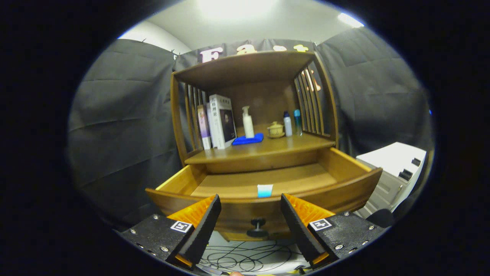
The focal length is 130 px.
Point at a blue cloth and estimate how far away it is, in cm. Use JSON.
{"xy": [240, 141], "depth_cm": 57.6}
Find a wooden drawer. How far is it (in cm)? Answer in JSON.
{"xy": [325, 176], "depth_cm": 35.0}
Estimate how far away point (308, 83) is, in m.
0.444
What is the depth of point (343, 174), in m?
0.268
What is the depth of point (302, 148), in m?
0.355
